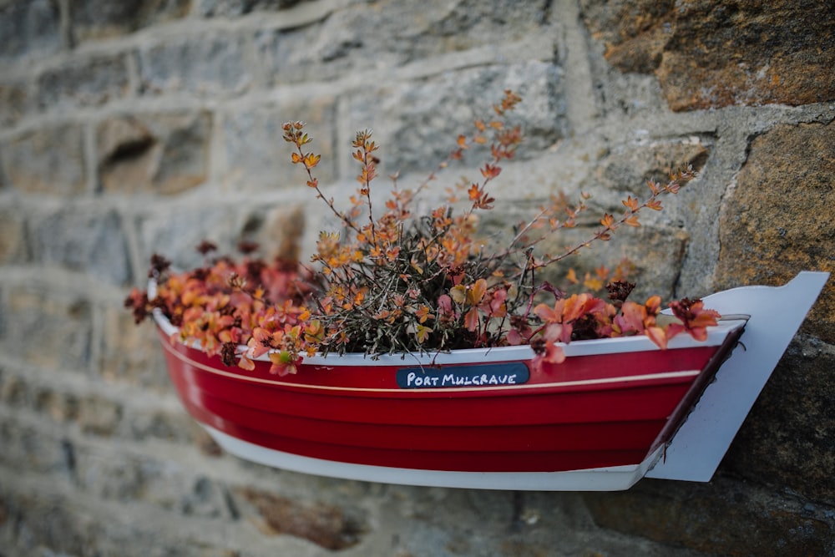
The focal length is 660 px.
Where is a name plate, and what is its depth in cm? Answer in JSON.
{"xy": [463, 375], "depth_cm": 49.4}
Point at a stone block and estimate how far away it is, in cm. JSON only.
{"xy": [454, 112], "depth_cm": 68.9}
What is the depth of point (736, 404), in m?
0.50
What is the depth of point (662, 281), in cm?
59.9
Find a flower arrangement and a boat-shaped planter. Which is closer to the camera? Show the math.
Flower arrangement: pixel (413, 275), depth ~ 54.1 cm
Boat-shaped planter: pixel (505, 402), depth ~ 48.9 cm
Depths: 48.9 < 54.1
Answer: boat-shaped planter
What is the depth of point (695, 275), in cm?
58.6
